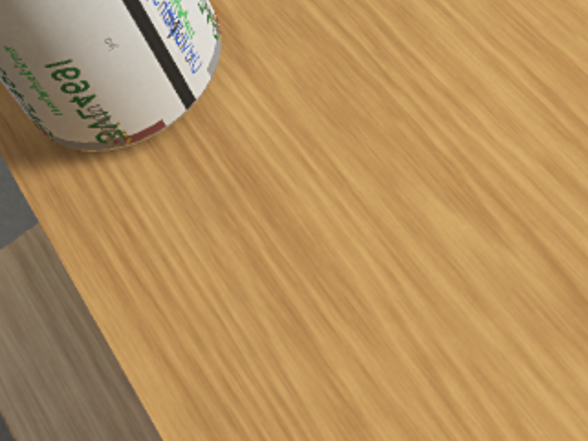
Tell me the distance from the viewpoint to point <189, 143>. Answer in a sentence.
From the viewpoint of this photo, point <189, 143> is 35.3 centimeters away.
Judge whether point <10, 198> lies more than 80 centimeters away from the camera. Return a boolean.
True
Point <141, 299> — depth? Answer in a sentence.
The distance from the camera to point <141, 299> comes out to 32.9 centimeters.
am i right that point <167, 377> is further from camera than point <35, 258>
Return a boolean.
False
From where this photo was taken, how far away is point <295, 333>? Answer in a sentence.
The distance from the camera to point <295, 333> is 31.0 centimeters.
